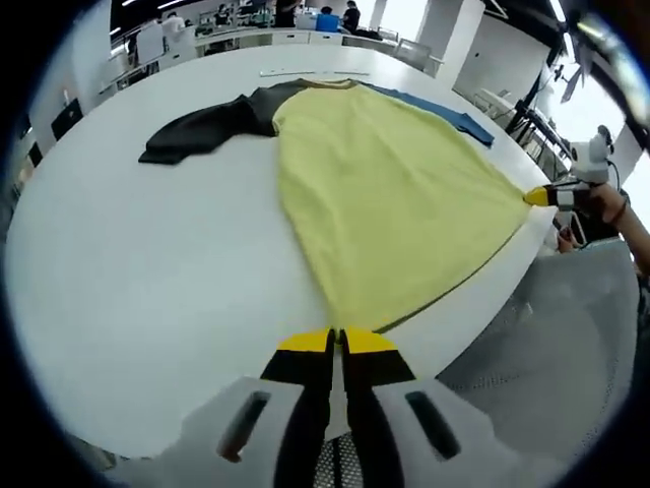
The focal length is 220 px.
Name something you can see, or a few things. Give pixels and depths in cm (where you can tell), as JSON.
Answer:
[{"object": "garment", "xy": [391, 193], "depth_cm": 19.8}, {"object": "table", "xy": [132, 285]}]

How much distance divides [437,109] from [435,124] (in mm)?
132

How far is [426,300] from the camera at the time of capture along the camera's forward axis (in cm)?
14.9

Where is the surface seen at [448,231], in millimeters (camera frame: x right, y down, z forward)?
(111, -8, 188)

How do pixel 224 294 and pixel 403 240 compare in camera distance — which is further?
pixel 403 240

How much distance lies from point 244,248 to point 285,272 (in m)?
0.04

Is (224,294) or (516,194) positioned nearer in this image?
(224,294)

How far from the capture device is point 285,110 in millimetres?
254

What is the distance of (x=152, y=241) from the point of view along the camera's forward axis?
13.6 cm

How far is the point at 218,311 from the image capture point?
122 millimetres

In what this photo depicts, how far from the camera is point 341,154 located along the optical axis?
0.22 m

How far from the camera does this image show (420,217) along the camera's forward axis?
19.0 cm

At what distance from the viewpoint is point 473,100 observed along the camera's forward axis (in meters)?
2.03

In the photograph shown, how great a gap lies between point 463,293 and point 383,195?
115 mm

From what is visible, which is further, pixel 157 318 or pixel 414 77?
pixel 414 77

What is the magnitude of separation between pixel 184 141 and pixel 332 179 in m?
0.19

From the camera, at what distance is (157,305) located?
112 millimetres

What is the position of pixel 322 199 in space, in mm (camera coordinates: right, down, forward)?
(-10, -33, 176)
